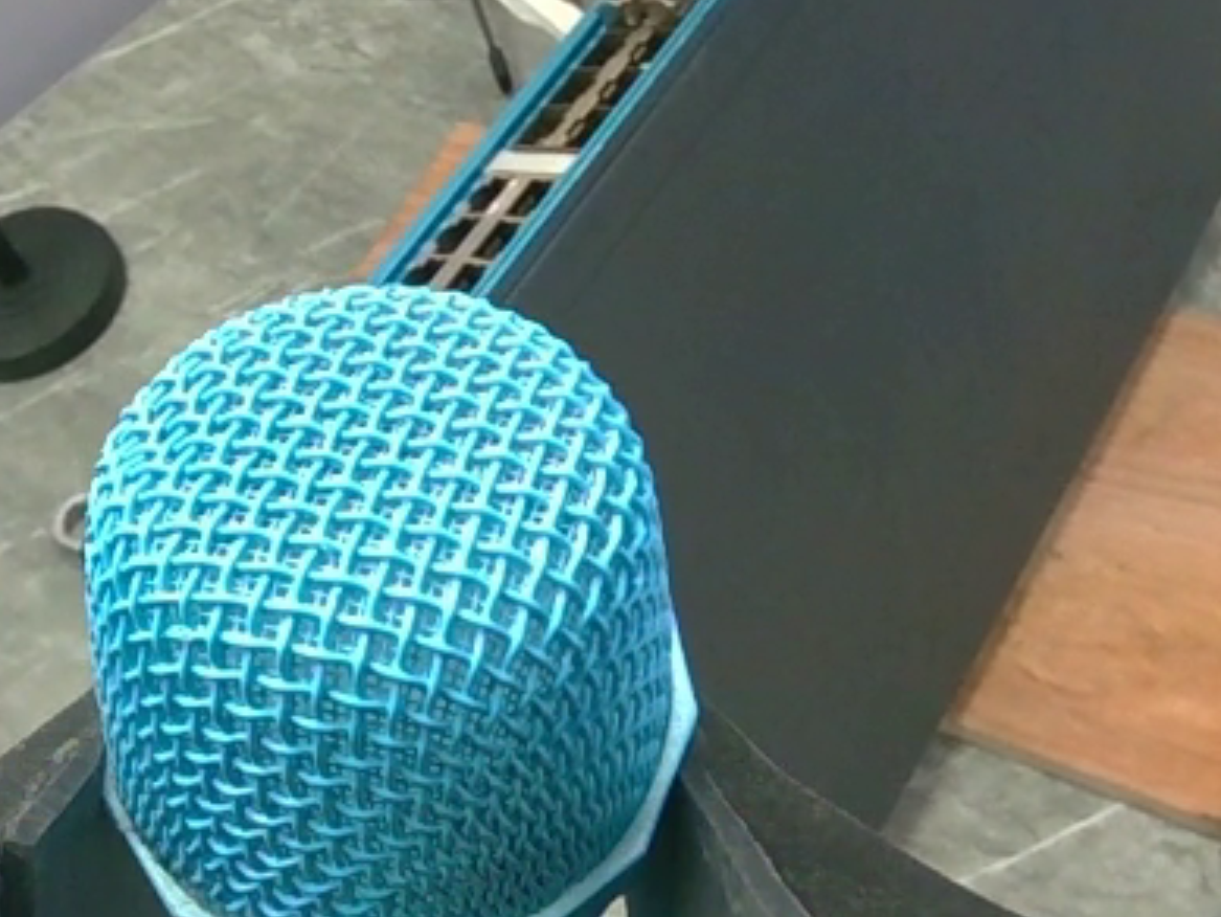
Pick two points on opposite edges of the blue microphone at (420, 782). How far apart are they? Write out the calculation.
Real size ≈ 4.4 cm
Opposite edges: (116, 817), (684, 752)
Size in the image = sqrt((684 - 116)^2 + (817 - 752)^2) = 572 px
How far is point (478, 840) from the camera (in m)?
0.093
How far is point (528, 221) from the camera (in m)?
0.301
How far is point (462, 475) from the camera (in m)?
0.090
